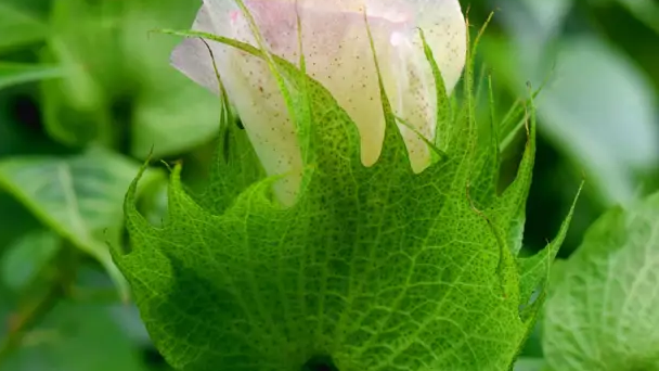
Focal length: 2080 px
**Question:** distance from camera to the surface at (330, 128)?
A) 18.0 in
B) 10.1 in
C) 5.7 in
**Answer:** B

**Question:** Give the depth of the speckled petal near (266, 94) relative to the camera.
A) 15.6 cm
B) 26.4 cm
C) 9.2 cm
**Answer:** B

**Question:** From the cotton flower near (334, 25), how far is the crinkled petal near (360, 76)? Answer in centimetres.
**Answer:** 0.8 cm

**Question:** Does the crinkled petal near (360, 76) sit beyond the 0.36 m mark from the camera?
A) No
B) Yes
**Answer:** A

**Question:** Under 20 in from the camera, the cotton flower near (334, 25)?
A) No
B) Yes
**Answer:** B

